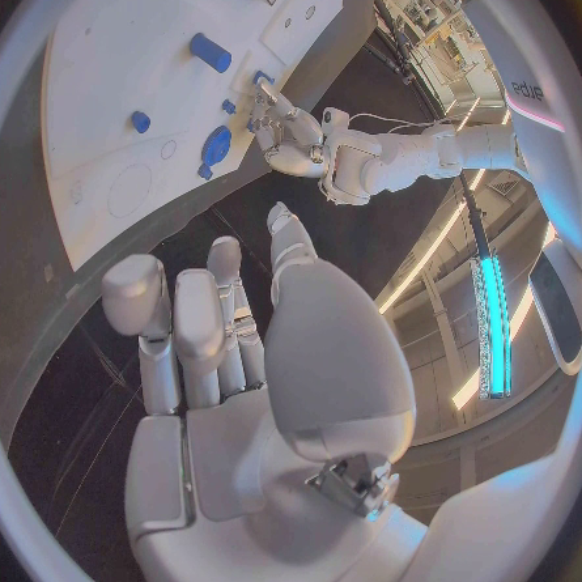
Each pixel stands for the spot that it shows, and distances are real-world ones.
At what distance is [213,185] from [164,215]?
140 mm

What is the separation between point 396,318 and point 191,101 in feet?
9.550

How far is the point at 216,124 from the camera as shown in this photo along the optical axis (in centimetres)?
20.3

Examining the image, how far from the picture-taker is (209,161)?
9.36 inches

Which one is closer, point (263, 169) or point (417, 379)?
point (263, 169)

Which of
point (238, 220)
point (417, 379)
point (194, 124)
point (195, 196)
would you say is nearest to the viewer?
point (194, 124)

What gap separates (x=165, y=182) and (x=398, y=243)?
1.329 meters

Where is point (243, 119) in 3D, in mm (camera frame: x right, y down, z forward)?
(-83, -253, 256)

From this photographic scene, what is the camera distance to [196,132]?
0.587 feet

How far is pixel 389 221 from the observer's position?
3.451 feet

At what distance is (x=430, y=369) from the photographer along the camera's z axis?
1956 mm

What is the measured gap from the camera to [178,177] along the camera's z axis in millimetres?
210

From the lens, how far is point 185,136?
16.4 cm

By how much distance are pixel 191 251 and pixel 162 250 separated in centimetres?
13.2

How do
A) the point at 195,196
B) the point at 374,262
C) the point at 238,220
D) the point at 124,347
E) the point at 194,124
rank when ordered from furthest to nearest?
the point at 374,262 → the point at 238,220 → the point at 124,347 → the point at 195,196 → the point at 194,124

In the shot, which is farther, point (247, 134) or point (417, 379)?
point (417, 379)

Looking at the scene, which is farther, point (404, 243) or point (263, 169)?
point (404, 243)

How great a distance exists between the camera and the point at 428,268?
2.114 metres

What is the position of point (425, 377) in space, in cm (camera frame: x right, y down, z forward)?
(190.1, 97.5, 196.8)

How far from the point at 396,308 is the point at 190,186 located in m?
2.862

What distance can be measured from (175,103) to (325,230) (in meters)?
1.018

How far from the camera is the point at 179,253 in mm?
654

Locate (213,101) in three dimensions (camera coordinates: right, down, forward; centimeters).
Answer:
(-9.7, -19.8, 16.1)
